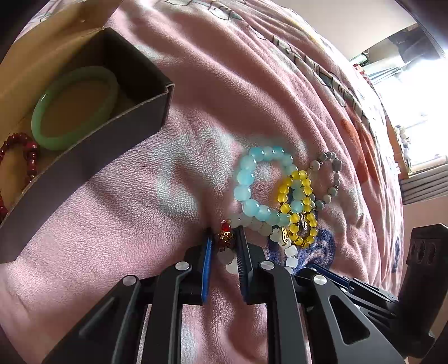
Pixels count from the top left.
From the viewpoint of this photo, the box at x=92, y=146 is 2.3 in away.
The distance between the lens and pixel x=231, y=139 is 4.7 in.
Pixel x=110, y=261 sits 3.0 in from the camera.
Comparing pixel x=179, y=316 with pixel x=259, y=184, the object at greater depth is pixel x=259, y=184.
